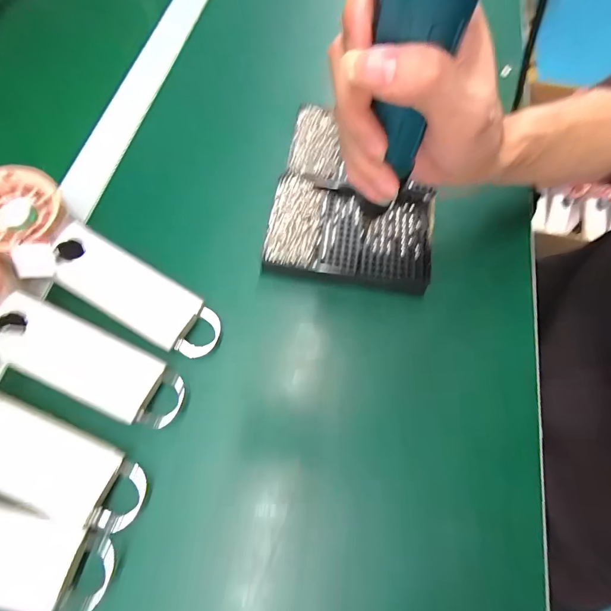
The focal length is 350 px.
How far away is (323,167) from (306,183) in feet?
0.092

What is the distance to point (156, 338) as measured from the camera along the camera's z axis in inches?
9.99

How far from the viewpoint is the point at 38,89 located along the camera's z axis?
0.561 metres

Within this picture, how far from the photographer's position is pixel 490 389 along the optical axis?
40.7 centimetres

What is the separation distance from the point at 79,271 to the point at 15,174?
0.266ft

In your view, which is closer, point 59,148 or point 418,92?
point 418,92

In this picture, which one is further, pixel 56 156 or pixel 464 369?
pixel 56 156

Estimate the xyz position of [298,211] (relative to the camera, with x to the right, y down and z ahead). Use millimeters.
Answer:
(-6, -79, 296)

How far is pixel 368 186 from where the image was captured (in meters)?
0.201

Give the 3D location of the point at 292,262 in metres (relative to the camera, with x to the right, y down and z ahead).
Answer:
(-0.011, -0.034, 0.282)

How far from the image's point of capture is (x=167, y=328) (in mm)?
256

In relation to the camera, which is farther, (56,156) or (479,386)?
(56,156)

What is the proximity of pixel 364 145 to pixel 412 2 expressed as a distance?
5.8 centimetres

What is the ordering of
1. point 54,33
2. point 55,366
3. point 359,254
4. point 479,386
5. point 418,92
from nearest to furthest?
point 418,92 < point 55,366 < point 359,254 < point 479,386 < point 54,33

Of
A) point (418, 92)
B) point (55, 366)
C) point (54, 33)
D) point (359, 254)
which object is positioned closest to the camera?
point (418, 92)

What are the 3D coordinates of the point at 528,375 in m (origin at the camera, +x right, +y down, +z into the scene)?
(0.249, 0.079, 0.394)

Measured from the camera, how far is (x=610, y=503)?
25.1 cm

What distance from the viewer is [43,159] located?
612 millimetres

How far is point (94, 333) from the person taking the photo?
0.250 m

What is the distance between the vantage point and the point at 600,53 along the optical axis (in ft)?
2.407

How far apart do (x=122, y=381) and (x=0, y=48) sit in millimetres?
575

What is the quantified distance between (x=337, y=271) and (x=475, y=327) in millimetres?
237

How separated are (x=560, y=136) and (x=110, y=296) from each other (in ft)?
1.076
